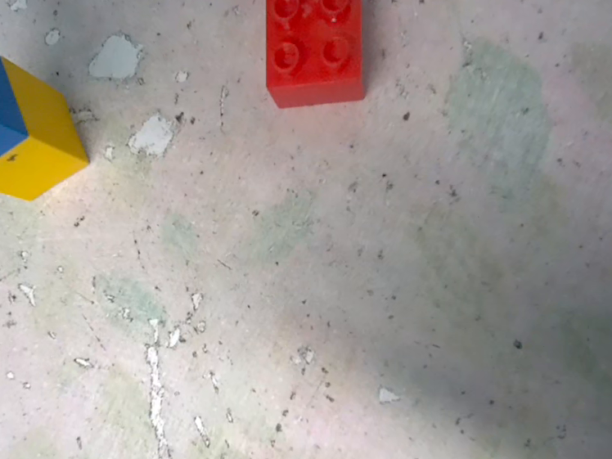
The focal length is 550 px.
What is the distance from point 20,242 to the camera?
22.1cm

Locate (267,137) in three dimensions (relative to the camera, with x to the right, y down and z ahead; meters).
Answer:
(-0.015, -0.031, 0.210)

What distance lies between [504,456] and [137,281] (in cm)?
14.1

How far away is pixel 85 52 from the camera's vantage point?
0.742ft

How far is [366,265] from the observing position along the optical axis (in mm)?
199

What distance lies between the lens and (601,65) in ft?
0.641

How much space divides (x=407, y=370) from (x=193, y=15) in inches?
5.84

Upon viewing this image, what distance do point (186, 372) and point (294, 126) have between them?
0.095m

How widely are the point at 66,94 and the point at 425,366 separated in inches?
6.82

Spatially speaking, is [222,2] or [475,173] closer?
[475,173]

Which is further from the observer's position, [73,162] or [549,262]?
[73,162]

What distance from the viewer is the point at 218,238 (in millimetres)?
208

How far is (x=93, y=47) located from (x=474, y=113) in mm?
150

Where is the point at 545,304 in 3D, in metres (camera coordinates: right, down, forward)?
(0.075, 0.023, 0.189)

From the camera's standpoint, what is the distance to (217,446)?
19.9 cm

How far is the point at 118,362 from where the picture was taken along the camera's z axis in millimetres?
209

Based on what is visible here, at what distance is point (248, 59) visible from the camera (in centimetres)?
21.5

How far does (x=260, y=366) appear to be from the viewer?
7.87 inches

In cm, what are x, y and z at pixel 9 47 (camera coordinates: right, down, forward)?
(-13.0, -7.3, 23.2)

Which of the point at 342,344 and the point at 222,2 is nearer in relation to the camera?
the point at 342,344

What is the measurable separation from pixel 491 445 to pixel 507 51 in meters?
0.122
